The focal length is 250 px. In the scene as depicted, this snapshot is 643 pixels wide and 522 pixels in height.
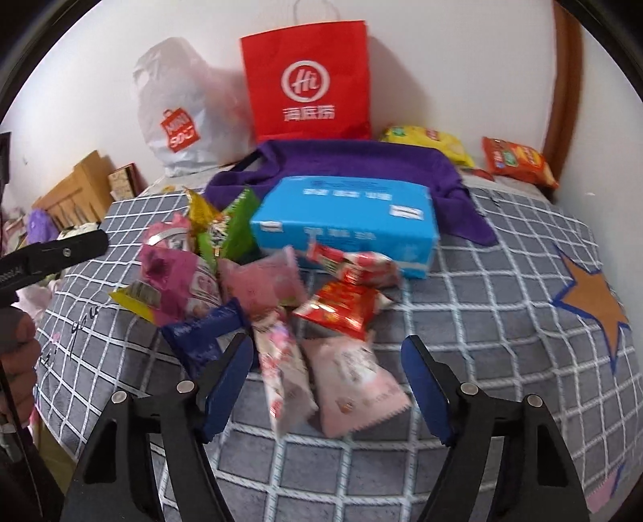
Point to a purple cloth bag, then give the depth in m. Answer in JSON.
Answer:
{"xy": [354, 161], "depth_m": 0.403}

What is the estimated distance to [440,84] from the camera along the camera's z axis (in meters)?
0.371

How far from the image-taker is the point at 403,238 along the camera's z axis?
0.183 meters

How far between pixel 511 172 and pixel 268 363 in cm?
55.2

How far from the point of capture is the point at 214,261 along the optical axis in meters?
0.201

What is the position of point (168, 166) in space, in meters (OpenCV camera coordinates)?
(-0.370, -0.251, 0.457)

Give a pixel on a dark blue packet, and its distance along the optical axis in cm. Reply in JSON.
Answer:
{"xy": [201, 333], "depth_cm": 15.0}

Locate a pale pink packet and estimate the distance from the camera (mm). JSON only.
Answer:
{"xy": [354, 382], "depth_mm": 136}

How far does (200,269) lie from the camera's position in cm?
17.8

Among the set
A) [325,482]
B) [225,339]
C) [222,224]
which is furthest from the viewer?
[222,224]

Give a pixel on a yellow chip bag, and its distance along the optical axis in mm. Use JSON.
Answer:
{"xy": [426, 141], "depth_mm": 396}

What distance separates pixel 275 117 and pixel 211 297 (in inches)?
15.43

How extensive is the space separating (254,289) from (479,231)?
0.245 metres

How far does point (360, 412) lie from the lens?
12.4 centimetres

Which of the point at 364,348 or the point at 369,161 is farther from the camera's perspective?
the point at 369,161

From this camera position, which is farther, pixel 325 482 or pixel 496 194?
pixel 496 194

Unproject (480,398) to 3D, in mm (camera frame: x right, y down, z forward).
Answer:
(50, 41, 62)

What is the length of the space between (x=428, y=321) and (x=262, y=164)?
38.3cm

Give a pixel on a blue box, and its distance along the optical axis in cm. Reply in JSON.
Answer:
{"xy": [346, 217], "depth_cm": 19.4}

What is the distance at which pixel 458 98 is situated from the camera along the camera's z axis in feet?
1.256

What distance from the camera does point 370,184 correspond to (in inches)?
8.77

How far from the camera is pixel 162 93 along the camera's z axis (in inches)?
11.92
